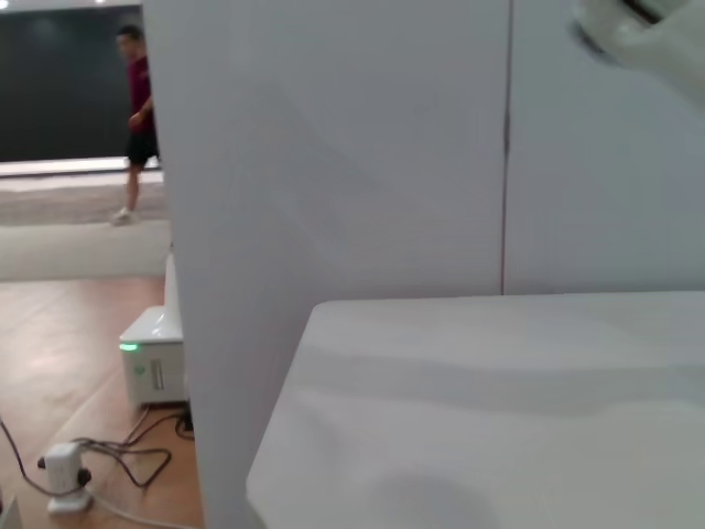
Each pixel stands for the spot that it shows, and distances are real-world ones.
Query: Straight-line distance, the spot at (88, 29) to the spot at (2, 230)? Tell me briefly.
Result: roughly 1.72 m
Query: camera to the grey partition wall seen at (332, 165) distance pls
Tell me briefly.
Result: It's about 0.74 m away.
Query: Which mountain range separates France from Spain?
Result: The Pyrenees separate France from Spain.
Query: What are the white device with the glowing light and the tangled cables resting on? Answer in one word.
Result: Floor
Query: The spot at (120, 252) — depth? Tell me briefly.
Result: Close to 4.46 m.
Query: For this image, determine the depth of the spot at (2, 230). Tell me briefly.
Result: Depth: 5.08 m.
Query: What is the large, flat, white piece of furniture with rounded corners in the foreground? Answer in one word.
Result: Table
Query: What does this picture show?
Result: It shows an empty white tabletop against pale grey panels, with a person walking in the background and a white device and cables on the floor to the left.
